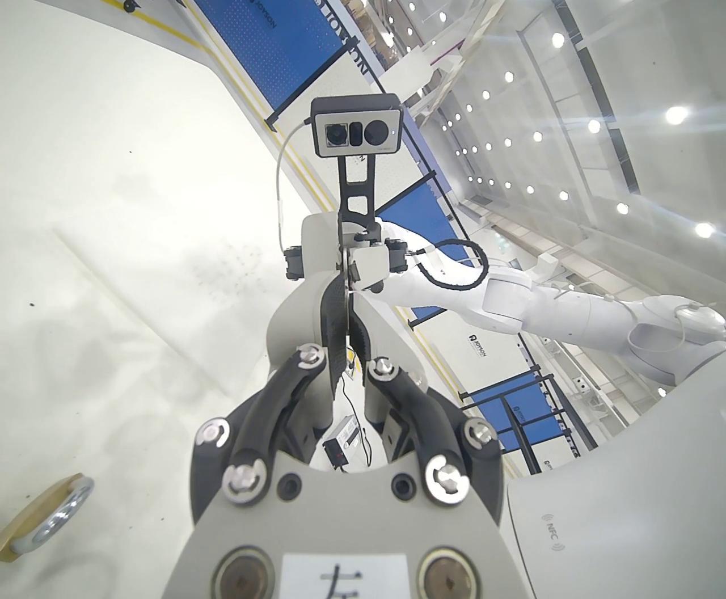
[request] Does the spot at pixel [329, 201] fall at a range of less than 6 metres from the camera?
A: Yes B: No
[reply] A: Yes
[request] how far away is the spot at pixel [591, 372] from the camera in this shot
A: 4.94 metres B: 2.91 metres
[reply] A: 4.94 metres
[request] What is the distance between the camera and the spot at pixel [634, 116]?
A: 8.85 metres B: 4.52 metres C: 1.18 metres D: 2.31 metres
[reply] B: 4.52 metres
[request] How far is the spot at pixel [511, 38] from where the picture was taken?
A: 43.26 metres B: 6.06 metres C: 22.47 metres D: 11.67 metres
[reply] B: 6.06 metres
